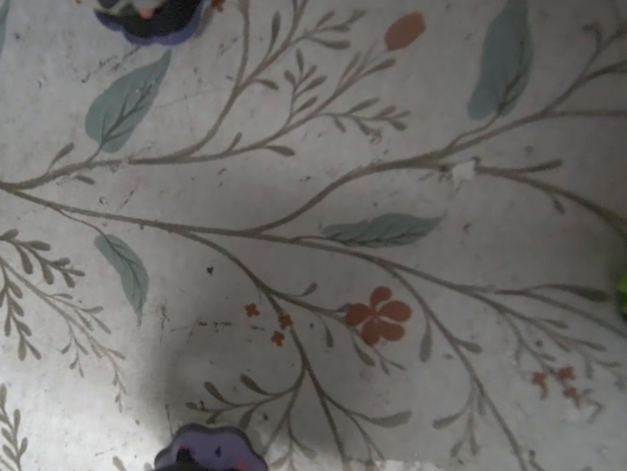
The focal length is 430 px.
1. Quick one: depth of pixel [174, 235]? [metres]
~0.117 m
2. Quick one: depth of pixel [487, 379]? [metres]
~0.128 m
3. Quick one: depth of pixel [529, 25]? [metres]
~0.123 m
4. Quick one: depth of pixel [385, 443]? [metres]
~0.127 m
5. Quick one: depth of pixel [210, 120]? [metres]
~0.116 m
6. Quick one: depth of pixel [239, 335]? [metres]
~0.120 m
